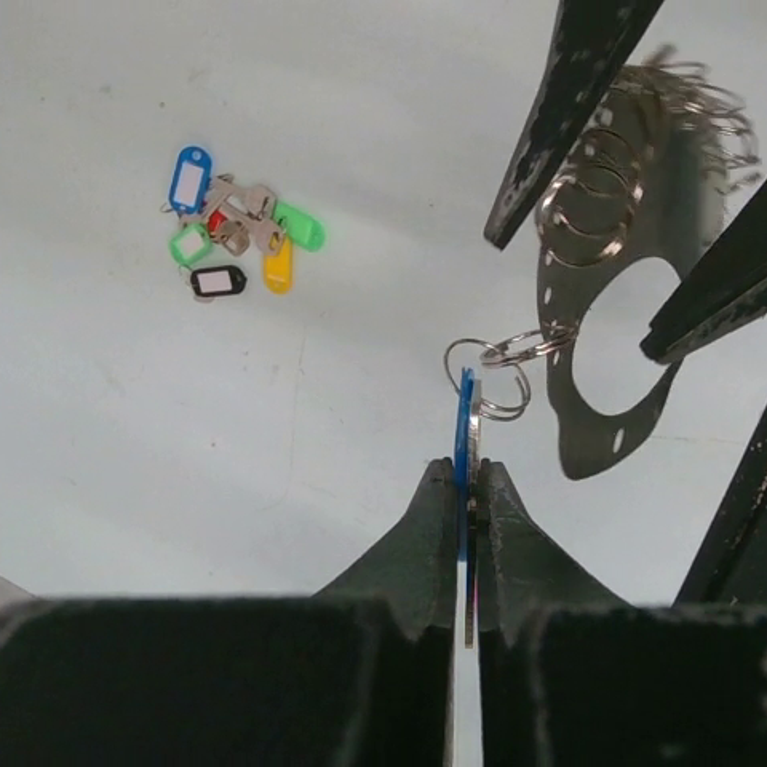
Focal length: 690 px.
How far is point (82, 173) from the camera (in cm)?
52.9
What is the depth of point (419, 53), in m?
0.41
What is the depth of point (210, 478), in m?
0.58
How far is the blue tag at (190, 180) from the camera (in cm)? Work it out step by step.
Physical size ≈ 4.7 cm
Endpoints: (182, 212), (199, 147)
Apparent size = √((199 − 182)² + (212 − 147)²) = 67 px
Depth = focal length × physical size / apparent size = 690 × 4.7 / 67 = 48.4 cm
